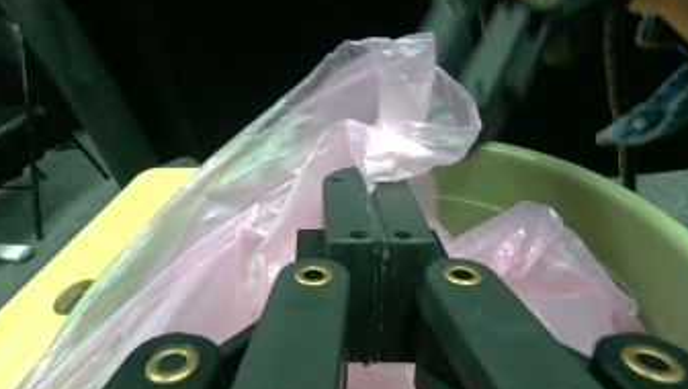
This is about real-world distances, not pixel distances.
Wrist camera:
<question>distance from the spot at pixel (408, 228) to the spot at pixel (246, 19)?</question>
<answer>1220 millimetres</answer>
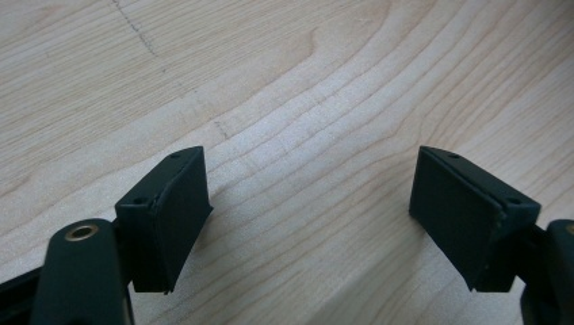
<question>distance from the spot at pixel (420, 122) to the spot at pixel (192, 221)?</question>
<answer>98 millimetres</answer>
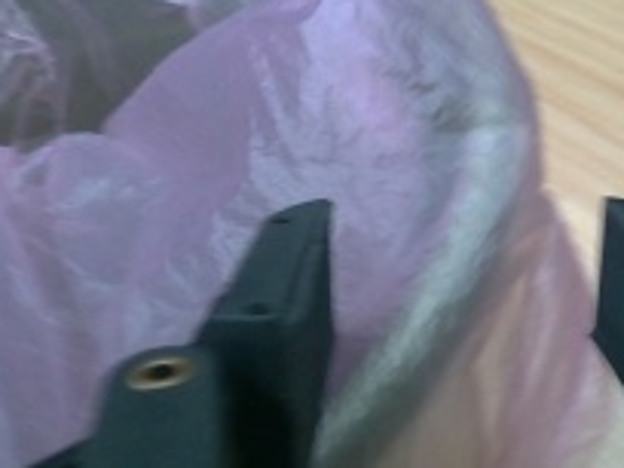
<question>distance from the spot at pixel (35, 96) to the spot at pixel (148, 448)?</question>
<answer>195 millimetres</answer>
